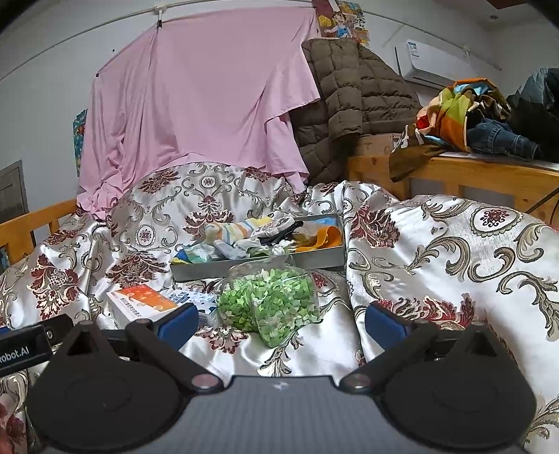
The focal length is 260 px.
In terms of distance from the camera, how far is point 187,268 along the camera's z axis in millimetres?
487

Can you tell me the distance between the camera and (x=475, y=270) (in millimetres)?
255

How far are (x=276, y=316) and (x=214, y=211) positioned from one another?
542 millimetres

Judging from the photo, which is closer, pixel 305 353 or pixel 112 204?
pixel 305 353

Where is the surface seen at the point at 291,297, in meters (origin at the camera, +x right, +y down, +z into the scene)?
(0.015, 0.089, 0.320)

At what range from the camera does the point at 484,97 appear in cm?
46.4

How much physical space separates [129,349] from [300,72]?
106.8 cm

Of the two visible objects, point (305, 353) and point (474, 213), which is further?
point (474, 213)

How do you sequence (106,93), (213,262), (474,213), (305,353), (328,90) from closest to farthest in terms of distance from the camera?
1. (305,353)
2. (474,213)
3. (213,262)
4. (328,90)
5. (106,93)

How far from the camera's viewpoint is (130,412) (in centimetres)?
3.7

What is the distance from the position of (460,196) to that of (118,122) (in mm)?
1429

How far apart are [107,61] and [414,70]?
5.985ft

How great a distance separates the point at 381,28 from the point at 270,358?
1.971 meters

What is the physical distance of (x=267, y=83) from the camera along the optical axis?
3.732 ft

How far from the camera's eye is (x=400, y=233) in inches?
16.86

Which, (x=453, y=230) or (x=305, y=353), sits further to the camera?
(x=453, y=230)

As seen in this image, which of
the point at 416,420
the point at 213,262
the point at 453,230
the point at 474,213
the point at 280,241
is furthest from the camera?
the point at 280,241

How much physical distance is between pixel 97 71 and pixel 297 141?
1205 millimetres

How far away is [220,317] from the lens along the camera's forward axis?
1.112 ft

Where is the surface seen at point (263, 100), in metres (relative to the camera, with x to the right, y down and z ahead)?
(-0.080, -0.614, 1.159)

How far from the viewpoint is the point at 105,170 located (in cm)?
107.6

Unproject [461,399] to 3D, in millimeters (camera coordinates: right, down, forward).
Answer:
(41, 37, 37)

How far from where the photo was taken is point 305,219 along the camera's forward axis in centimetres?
67.2
